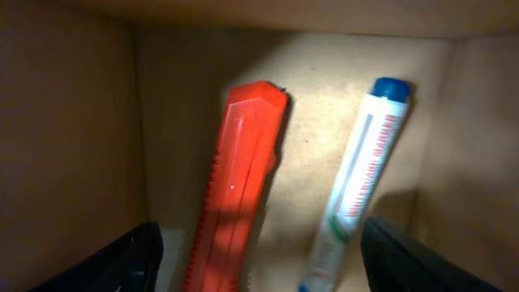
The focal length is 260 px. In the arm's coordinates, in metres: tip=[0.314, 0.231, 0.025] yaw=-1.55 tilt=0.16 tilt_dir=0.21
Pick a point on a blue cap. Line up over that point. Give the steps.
Blue cap: pixel (392, 88)
Going straight down, the gripper lands at: (258, 209)
Error right in the image ≈ 0.051 m
Error up in the image ≈ 0.053 m
Image right, in the arm's axes = (cos(yaw), sin(yaw)) = (cos(-1.55), sin(-1.55)) = (0.021, -1.000)
Image up, in the arm's axes = (-sin(yaw), cos(yaw)) = (1.000, 0.021)
Move = error right × image right + error up × image up = 0.051 × (0.021, -1.000) + 0.053 × (1.000, 0.021) = (0.054, -0.050) m
Target = tip + move = (0.314, 0.231) + (0.054, -0.050) = (0.368, 0.181) m
Distance to move = √(0.054² + (-0.050)²) = 0.074 m
Lined up to begin with (within 0.02 m)? 0.074 ≥ 0.02, so no
